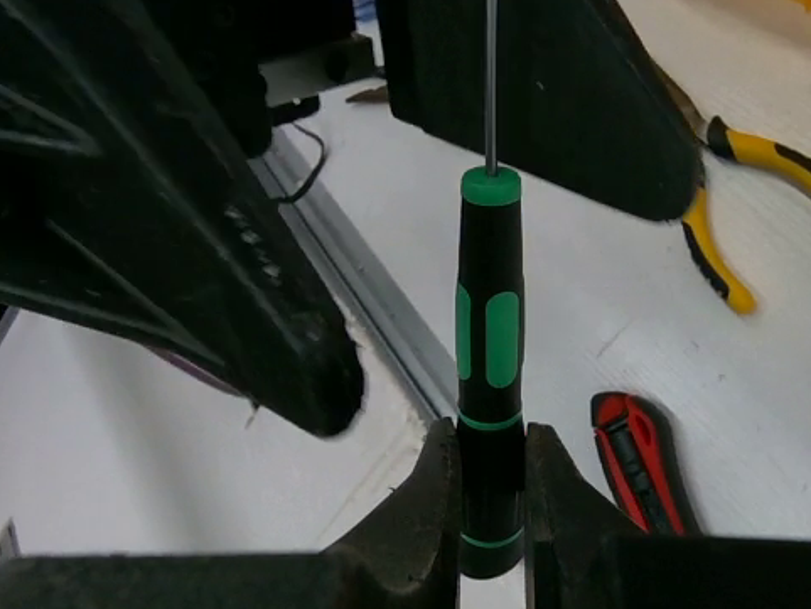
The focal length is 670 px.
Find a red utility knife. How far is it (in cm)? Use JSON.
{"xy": [634, 437], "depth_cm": 33.8}
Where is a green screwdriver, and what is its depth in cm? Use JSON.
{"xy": [491, 243], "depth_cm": 11.0}
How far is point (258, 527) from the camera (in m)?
0.504
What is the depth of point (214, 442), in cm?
55.1
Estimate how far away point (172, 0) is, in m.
0.113
